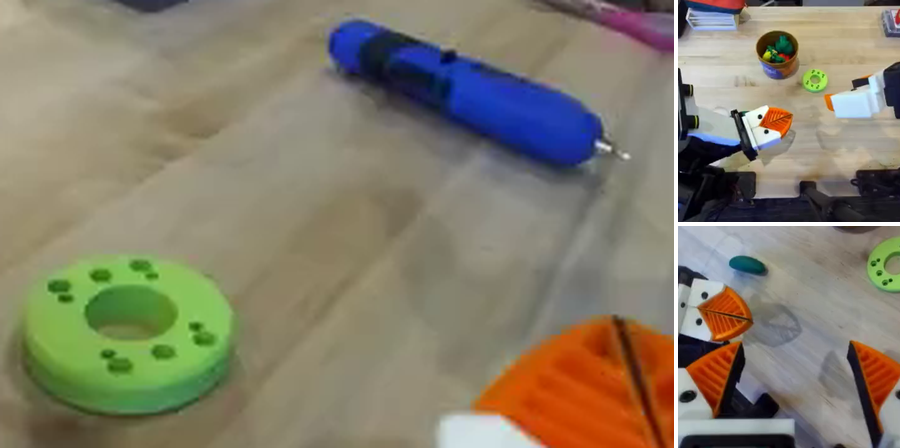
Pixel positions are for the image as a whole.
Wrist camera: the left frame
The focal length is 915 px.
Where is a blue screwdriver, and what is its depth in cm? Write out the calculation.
Location: (461, 91)
Edges: (460, 124), (484, 63)
Span in the image = √((484 − 460)² + (124 − 63)²) = 66 px
True span ≈ 4.4 cm
Depth = focal length × true span ÷ span in the image = 915 × 4.4 ÷ 66 = 61.0 cm
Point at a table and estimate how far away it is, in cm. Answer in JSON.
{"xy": [275, 230], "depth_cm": 49.8}
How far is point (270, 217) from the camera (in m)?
0.508
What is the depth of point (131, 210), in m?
0.487
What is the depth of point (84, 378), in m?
0.359
